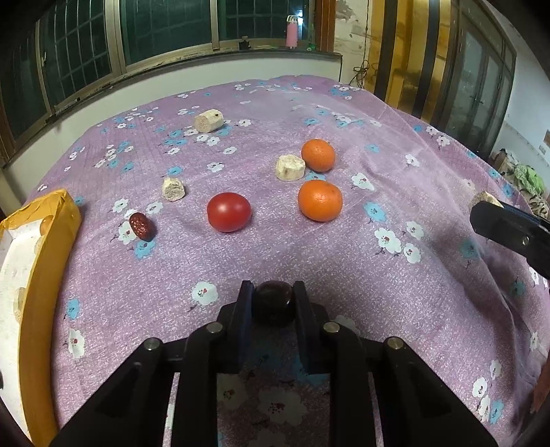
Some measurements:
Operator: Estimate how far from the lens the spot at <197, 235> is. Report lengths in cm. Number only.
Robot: 15.4
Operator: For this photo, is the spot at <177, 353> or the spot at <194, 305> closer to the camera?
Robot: spot at <177, 353>
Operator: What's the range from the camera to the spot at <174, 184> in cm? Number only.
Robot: 17.1
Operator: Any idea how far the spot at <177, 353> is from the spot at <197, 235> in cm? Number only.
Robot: 10.1
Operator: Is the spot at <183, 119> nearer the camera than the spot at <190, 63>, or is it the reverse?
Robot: spot at <183, 119>
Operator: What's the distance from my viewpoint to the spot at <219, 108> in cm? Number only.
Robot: 35.5
